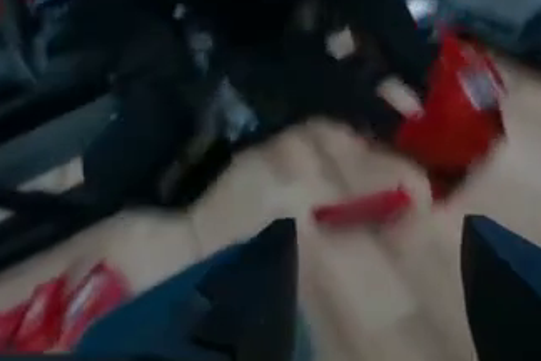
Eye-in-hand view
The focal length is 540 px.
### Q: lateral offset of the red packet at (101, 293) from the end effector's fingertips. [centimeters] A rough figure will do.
left by 20 cm

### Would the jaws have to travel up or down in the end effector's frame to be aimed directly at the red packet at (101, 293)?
down

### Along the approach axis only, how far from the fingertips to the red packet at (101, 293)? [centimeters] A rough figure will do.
31 cm

